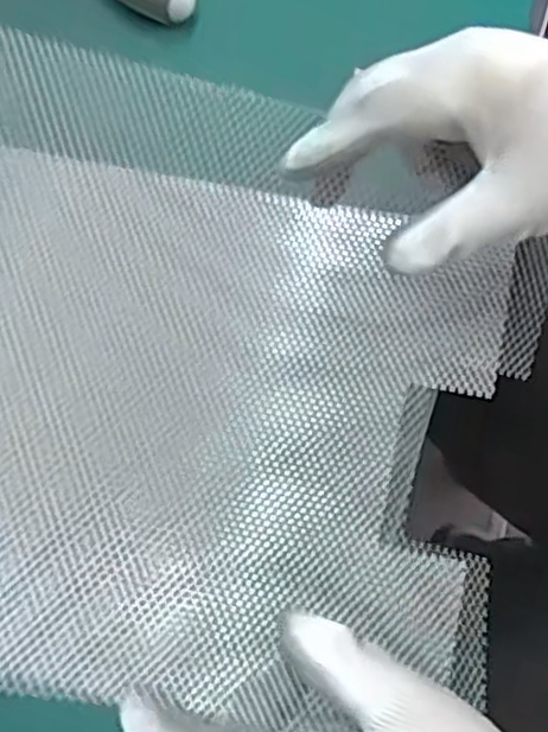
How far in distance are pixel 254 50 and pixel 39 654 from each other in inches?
16.87

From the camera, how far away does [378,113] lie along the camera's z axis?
0.310 meters

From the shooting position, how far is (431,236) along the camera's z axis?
1.066ft

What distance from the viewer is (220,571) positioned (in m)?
0.390

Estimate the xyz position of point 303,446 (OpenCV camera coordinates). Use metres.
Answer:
(0.015, 0.039, 0.402)

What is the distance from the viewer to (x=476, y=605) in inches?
13.61

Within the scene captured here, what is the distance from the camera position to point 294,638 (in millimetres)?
302

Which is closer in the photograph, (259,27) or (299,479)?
(299,479)

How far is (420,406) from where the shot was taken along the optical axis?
39.5 cm

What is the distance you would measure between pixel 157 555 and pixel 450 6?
0.399 meters

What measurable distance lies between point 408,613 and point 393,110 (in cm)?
21.2

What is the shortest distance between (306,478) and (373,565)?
51mm

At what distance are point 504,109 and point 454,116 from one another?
0.019 metres

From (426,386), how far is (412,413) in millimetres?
15

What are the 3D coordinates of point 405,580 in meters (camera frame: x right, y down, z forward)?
(0.059, 0.096, 0.372)

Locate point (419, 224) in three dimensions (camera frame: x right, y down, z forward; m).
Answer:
(0.058, -0.056, 0.325)

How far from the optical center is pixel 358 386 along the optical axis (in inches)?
15.80

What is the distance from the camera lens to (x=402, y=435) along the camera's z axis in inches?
15.53

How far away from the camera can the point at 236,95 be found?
0.345 metres
